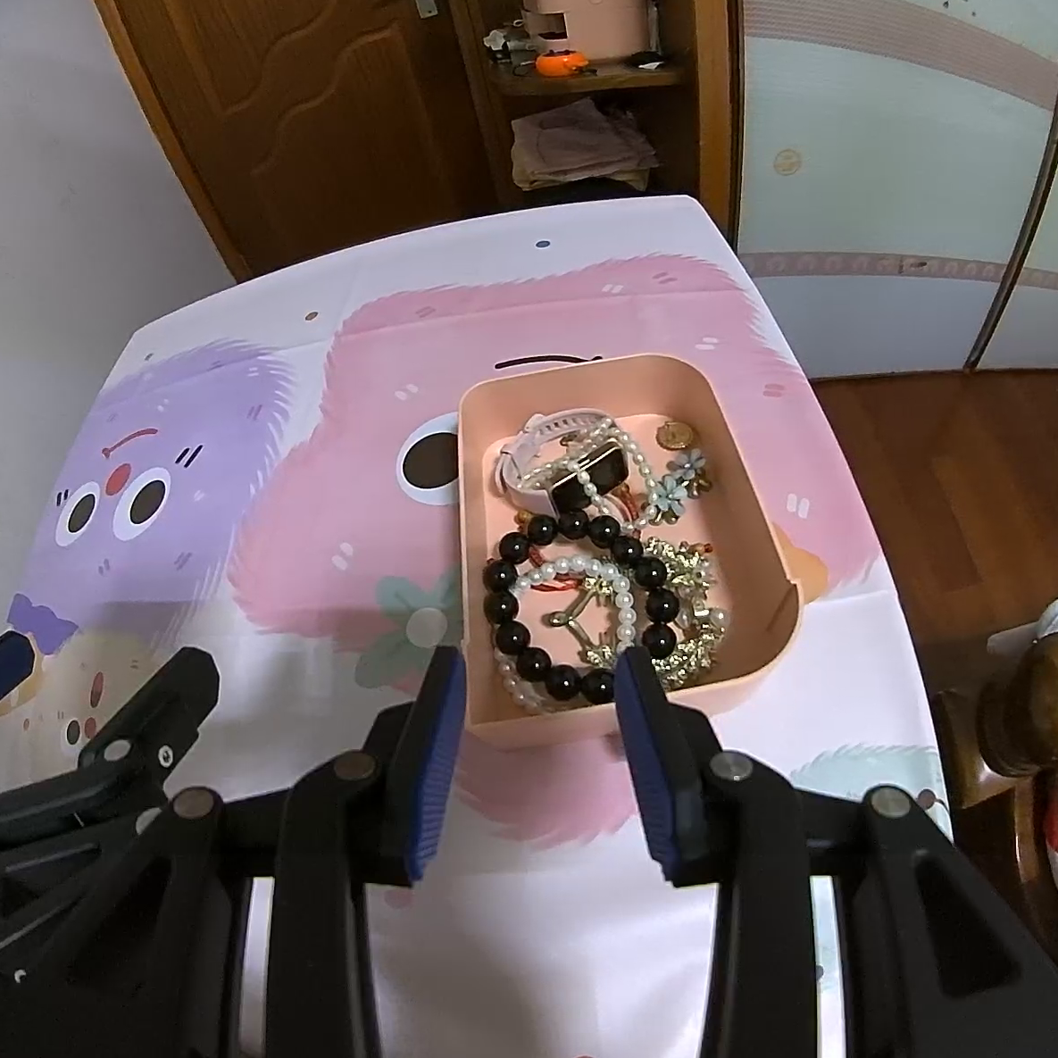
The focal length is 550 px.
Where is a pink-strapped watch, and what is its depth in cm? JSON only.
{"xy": [554, 487], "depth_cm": 25.3}
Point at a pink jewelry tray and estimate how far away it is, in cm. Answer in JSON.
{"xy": [638, 389], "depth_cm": 29.5}
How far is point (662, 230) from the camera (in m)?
0.43
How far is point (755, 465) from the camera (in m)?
0.28
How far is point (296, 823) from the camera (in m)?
0.06
